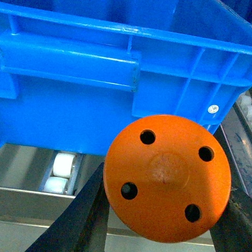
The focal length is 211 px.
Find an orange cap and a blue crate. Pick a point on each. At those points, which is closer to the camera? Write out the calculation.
Orange cap: pixel (167, 177), depth ≈ 7.1 cm
Blue crate: pixel (88, 78), depth ≈ 15.0 cm
Compare the depths: 7.1 < 15.0
Closer to the camera: orange cap
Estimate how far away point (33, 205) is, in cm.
22.2
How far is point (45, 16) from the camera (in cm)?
13.4
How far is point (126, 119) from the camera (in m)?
0.193
